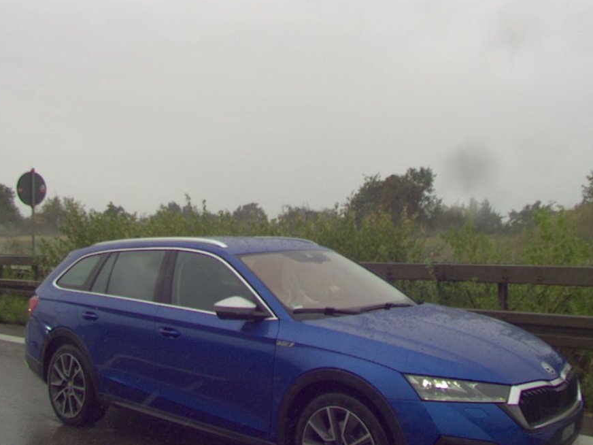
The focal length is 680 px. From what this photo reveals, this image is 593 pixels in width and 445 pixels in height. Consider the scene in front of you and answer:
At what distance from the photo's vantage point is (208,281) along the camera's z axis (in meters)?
4.48

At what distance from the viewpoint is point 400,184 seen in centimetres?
7854

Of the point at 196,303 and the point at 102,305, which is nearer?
the point at 196,303

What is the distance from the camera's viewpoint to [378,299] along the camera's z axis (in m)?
5.32

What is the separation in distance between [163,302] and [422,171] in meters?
76.6

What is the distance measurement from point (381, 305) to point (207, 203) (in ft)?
19.7

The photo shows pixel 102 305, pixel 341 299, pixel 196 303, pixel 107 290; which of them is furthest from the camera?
pixel 107 290

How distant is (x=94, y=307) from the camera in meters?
5.09

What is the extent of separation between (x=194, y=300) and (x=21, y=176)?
11.6 meters

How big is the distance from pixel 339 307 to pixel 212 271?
2.94ft

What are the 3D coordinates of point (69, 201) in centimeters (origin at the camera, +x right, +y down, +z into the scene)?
(-399, -36, 1169)

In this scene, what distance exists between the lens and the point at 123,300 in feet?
19.8

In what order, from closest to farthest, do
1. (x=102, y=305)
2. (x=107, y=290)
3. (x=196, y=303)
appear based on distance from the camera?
(x=196, y=303), (x=102, y=305), (x=107, y=290)

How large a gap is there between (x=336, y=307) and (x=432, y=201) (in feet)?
251

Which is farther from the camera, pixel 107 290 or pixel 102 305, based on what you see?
pixel 107 290

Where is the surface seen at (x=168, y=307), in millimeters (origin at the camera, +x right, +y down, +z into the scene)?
(-985, 632, 5151)

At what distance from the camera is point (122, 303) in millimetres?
4905

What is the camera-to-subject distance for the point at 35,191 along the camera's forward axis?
48.7 ft

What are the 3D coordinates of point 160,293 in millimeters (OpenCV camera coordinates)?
(-1069, 538, 5236)

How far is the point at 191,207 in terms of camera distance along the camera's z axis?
1030 cm

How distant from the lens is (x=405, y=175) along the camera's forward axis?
79449 mm

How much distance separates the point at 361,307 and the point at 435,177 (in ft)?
249
